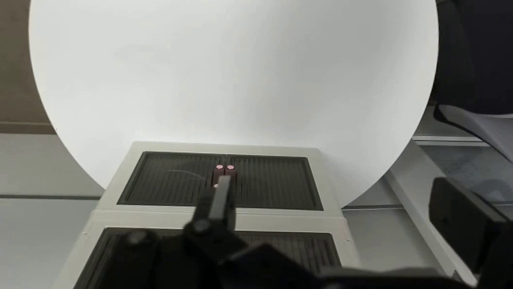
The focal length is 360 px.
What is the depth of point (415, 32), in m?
0.785
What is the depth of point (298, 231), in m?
0.637
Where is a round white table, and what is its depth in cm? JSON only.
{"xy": [235, 71], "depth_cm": 80.3}
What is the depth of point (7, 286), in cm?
84.6
